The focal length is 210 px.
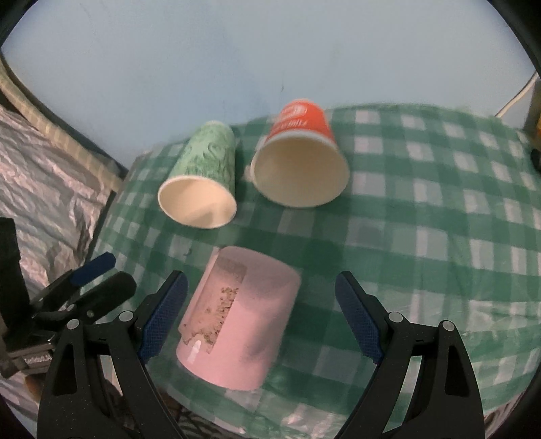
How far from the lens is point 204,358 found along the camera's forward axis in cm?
10.9

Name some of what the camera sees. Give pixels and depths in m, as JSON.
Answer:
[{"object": "green paper cup", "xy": [202, 168], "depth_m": 0.196}, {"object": "pink cup", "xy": [240, 317], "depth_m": 0.120}, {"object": "orange paper cup", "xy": [301, 159], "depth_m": 0.169}]

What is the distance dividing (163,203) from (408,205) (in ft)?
0.859

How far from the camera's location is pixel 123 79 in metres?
0.258

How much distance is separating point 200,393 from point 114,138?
581 mm

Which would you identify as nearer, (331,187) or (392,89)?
(331,187)

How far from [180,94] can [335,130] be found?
10.33 inches

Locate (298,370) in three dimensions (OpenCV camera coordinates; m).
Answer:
(0.031, 0.131, 0.144)

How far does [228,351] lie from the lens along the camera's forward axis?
4.39 inches

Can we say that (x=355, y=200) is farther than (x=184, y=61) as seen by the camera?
No

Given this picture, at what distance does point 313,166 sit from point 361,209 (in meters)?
0.067

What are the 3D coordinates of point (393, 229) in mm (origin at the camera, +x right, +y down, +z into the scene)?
(123, 9, 170)

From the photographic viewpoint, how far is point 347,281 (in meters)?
0.097

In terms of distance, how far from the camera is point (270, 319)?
126mm

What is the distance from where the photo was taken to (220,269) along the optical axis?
0.455 feet

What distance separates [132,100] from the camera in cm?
30.7

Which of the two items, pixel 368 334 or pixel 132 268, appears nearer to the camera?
pixel 368 334

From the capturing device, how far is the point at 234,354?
0.365 feet
